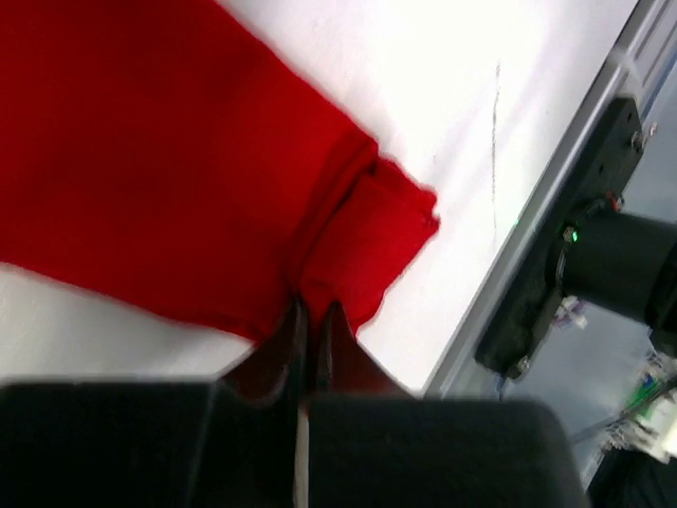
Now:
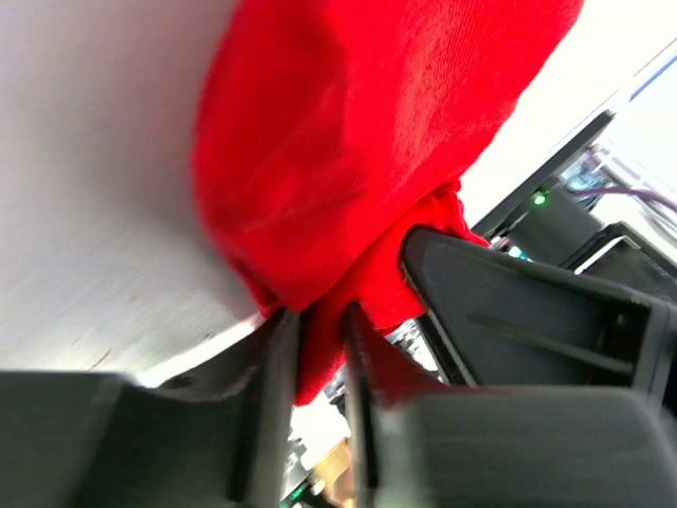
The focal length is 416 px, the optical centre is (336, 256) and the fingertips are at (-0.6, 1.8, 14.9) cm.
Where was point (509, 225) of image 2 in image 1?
[554, 278]
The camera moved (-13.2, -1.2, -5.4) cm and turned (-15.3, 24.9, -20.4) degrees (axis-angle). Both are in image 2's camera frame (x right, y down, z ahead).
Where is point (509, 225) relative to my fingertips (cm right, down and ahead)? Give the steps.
Match in image 1: (554, 278)
Lens distortion: small
Without the rotation = (554, 278) rotated by (15.3, -24.9, 20.4) degrees = (359, 207)
Disparity in x = 359 - 509 = -150 px
Pixels from centre = 359 - 336 = 23 px
Depth = (focal length * move right - pixels from centre * move ahead) / disparity = (416 * (-13.2) - 23 * (-5.4)) / (-150) = (-5491.2 - (-124.2)) / (-150) = -5367 / (-150) = 35.8 cm
Right of the camera = (x - centre x) * depth / focal length = (509 - 336) * 35.8 / 416 = 14.9 cm
Down from the camera = (y - centre y) * depth / focal length = (225 - 256) * 35.8 / 416 = -2.7 cm
From the fingertips = (right, down, depth) - fingertips = (14.9, -2.7, 35.8) - (-0.6, 1.8, 14.9) = (15.5, -4.5, 20.9) cm
Would closing now pinch that exact spot? no
